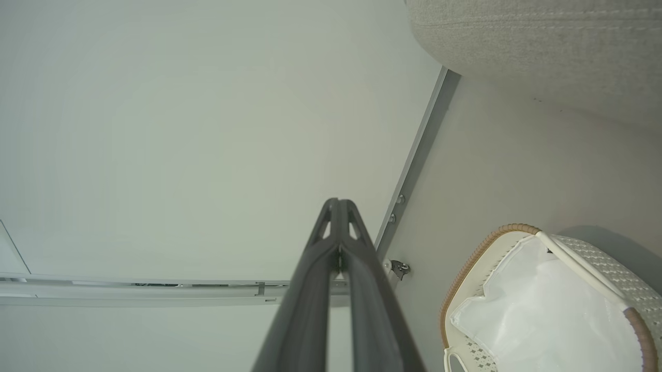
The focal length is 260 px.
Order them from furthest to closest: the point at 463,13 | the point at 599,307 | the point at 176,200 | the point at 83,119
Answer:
the point at 176,200 → the point at 83,119 → the point at 599,307 → the point at 463,13

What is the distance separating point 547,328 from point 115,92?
0.959 metres

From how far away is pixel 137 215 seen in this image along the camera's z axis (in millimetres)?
733

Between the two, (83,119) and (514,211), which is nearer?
(514,211)

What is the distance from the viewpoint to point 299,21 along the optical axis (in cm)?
56.6

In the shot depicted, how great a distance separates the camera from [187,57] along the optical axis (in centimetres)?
56.3

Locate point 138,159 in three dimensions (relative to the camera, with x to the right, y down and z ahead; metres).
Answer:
(-0.503, -0.066, 0.654)

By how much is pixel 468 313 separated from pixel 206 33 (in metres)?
0.782

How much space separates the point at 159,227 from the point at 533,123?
99.7 centimetres

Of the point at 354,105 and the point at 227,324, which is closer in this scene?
the point at 354,105

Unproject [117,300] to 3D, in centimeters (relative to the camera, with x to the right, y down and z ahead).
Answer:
(-68.9, 37.6, 79.1)

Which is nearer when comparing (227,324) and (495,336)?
(495,336)

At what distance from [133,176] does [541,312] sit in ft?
3.089

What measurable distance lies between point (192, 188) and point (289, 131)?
328 mm

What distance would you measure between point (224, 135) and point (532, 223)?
71.8 cm

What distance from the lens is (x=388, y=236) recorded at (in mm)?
1000

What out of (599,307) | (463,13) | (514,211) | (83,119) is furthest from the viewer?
(83,119)

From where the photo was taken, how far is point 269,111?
655 mm

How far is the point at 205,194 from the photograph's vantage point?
2.422 feet

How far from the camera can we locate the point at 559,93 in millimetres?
216

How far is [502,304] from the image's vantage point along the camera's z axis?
0.441m

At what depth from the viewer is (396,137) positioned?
0.749 m

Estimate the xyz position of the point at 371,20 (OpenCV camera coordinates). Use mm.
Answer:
(95, -383, 587)
